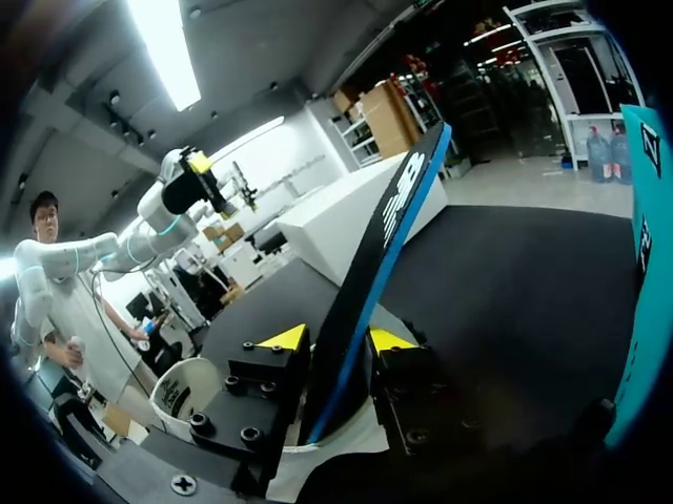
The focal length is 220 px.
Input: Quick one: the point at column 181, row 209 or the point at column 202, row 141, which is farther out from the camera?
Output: point at column 202, row 141
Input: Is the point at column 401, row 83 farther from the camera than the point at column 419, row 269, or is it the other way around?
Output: point at column 401, row 83
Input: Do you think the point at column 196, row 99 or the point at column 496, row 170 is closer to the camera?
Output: point at column 196, row 99
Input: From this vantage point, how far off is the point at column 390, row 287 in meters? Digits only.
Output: 0.33
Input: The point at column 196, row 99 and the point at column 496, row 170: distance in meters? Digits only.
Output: 3.75
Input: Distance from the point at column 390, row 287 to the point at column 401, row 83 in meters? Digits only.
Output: 3.36
